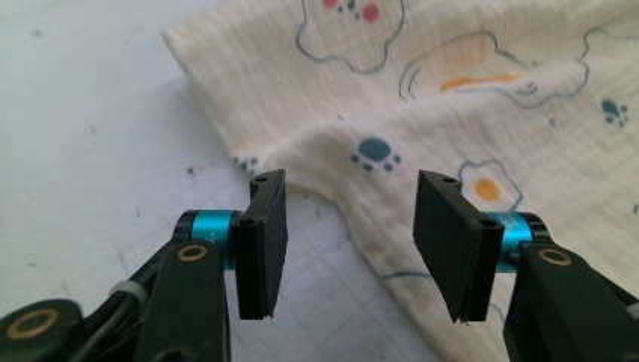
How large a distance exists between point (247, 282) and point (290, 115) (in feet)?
0.310

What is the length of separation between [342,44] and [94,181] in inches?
5.20

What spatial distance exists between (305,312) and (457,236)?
0.062 m

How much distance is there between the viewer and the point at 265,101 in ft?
0.490

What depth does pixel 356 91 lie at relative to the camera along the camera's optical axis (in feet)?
0.532

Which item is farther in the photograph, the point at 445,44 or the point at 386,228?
the point at 445,44

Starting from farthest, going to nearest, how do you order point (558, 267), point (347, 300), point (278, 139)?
point (278, 139) > point (347, 300) > point (558, 267)

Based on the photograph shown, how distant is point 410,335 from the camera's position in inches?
4.32

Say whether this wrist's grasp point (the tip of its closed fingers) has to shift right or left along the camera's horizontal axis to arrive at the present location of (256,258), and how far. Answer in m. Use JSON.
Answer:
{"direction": "left", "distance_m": 0.023}

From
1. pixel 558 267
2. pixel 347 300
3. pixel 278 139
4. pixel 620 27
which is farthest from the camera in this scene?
pixel 620 27

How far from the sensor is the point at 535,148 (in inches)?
5.65

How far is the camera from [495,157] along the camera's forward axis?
0.446ft

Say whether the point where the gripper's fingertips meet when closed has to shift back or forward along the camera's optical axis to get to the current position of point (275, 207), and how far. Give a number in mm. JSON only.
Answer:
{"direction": "back", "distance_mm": 30}

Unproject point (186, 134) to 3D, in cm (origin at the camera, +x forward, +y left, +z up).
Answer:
(15.7, 6.4, 2.2)

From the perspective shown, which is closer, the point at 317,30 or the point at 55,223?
the point at 55,223

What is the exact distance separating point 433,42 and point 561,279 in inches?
5.65

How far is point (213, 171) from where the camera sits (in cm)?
14.5

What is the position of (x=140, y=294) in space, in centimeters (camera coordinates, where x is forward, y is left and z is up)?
(6.5, 3.6, -2.3)

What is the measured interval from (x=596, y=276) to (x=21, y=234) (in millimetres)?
182

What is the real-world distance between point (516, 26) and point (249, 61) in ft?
0.481

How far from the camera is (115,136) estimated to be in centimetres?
15.6

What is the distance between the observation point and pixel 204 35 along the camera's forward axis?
5.90 inches

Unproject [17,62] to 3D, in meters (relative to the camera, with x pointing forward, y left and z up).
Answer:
(0.185, 0.172, 0.067)

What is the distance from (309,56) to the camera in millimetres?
161

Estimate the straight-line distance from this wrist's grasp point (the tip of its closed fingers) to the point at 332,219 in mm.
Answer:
22

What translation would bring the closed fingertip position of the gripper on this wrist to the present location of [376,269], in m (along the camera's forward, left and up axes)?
(0.008, -0.011, -0.025)

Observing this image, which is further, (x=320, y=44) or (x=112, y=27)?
(x=112, y=27)
